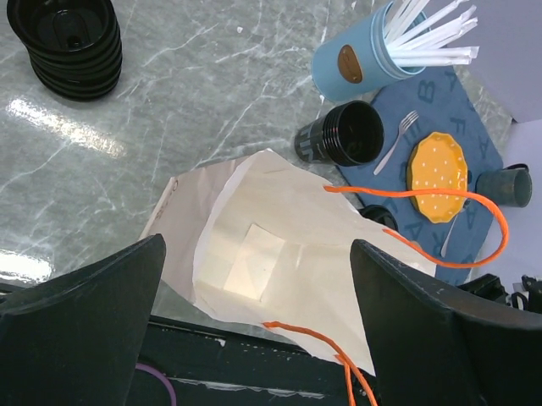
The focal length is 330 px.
Scanning upward from the bottom edge of the image, which of the blue straw cup @ [352, 65] or the lidless black cup @ [328, 141] do you hit first?
the lidless black cup
Suppose a haze effect is added that grows stronger toward the bottom of the picture; which of the lidless black cup @ [328, 141] or the blue straw cup @ [352, 65] looks hazier?
the lidless black cup
Would a small rightward step of the gripper, as seen by the wrist camera, shrink its side-to-side gap to the blue straw cup @ [352, 65]?
yes
